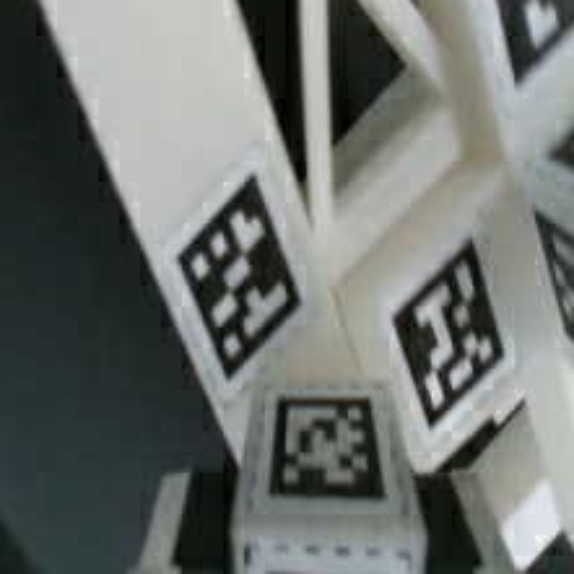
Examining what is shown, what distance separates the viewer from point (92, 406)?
0.656 ft

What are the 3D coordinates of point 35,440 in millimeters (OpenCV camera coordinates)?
(-123, 42, 202)

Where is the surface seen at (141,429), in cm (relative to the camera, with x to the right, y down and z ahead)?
(-7.2, 4.0, 20.4)

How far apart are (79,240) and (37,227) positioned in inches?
0.69

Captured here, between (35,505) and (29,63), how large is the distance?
0.402 ft

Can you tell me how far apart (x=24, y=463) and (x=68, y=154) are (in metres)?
0.093

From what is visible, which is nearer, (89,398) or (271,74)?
(271,74)

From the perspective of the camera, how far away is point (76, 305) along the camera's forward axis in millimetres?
190

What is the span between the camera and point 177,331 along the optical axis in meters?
0.196

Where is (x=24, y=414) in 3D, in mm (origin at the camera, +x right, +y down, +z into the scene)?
(-126, 34, 199)

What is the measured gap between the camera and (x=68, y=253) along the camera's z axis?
185 millimetres

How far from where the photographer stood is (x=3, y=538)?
0.213 metres

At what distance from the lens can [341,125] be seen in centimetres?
17.9

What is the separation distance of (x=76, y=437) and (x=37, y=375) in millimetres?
24

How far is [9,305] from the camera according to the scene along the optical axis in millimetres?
188

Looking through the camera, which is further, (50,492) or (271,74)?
(50,492)

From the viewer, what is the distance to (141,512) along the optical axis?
0.701 ft

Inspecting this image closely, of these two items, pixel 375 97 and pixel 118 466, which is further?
pixel 118 466

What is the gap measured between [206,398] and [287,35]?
0.342 feet

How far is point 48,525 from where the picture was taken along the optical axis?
0.696 feet

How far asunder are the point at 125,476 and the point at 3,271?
3.04 inches
